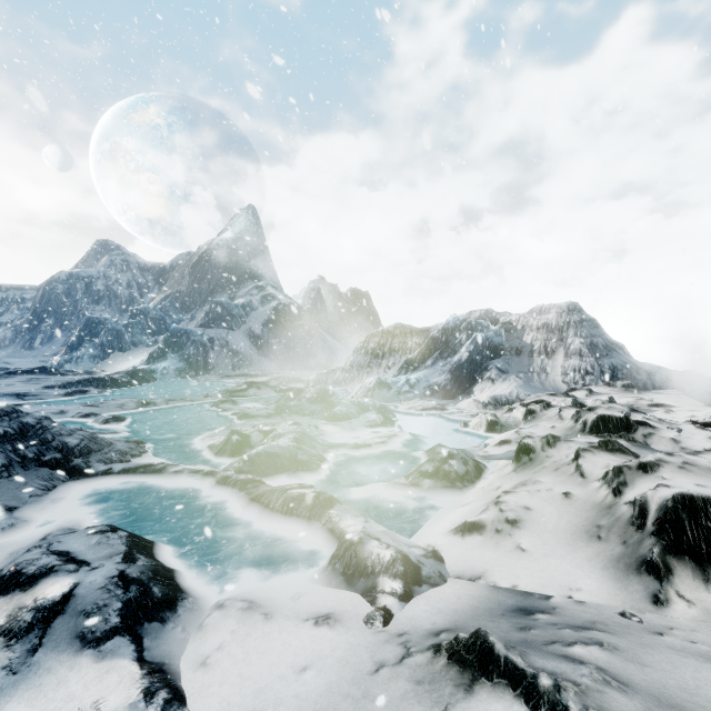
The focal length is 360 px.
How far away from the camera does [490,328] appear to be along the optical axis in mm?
23391

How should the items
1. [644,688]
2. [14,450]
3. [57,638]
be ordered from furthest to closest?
1. [14,450]
2. [57,638]
3. [644,688]

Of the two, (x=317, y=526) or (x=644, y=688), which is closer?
(x=644, y=688)

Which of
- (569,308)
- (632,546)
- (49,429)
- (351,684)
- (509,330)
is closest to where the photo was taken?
(351,684)

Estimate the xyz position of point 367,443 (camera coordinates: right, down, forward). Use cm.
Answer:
(32, 239, 963)

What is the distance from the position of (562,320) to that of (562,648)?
21189 millimetres

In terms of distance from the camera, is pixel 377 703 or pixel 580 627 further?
pixel 580 627

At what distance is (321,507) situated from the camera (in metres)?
5.42

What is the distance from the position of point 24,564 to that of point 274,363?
141 feet

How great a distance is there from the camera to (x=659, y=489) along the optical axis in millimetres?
3596

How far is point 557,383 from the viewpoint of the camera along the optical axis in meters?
17.8

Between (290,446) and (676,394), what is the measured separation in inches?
603

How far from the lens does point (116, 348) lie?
151 feet

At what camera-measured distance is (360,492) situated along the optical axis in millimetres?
6617

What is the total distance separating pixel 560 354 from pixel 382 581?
18895mm

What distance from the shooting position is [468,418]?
45.6 ft

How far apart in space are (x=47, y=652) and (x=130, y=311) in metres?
61.0

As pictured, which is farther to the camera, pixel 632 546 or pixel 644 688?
pixel 632 546

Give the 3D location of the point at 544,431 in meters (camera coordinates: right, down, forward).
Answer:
(4.77, 1.92, 8.95)

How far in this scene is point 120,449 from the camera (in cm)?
848

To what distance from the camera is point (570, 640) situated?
93.0 inches

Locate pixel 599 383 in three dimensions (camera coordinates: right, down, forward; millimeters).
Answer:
(11586, 1346, 16891)

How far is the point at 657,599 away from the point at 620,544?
560 millimetres
